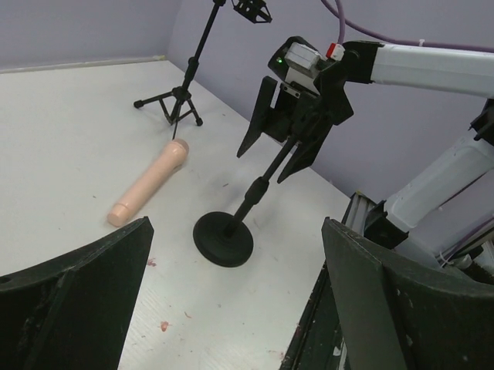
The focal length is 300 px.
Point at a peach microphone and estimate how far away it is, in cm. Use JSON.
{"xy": [174, 154], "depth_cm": 57.0}
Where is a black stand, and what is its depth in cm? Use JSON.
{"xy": [181, 92], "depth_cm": 63.4}
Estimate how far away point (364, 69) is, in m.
0.442
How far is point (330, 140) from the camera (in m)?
0.871
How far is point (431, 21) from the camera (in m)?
0.658
